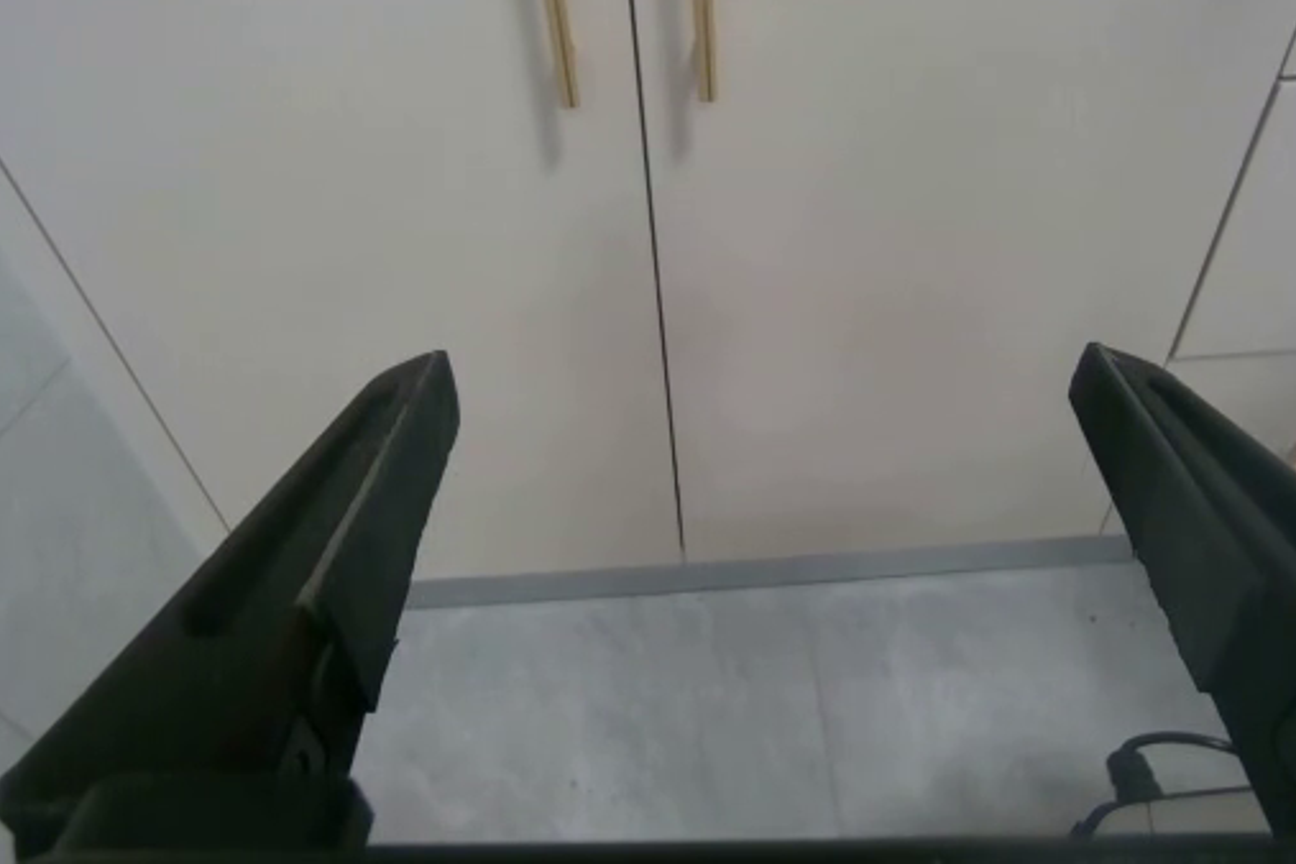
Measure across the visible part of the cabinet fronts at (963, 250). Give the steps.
True span ≈ 40.6 cm
Endpoints: (660, 250), (1205, 250)
Span in the image = 1205 - 660 = 545 px
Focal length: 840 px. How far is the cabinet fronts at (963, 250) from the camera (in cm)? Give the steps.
Depth = focal length * true span / span in the image = 840 * 40.6 / 545 = 62.6 cm
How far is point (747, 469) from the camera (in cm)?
74.2
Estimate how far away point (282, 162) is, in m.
0.537
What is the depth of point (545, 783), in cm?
76.9
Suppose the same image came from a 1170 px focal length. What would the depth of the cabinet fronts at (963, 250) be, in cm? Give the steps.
Depth = focal length * true span / span in the image = 1170 * 40.6 / 545 = 87.2 cm
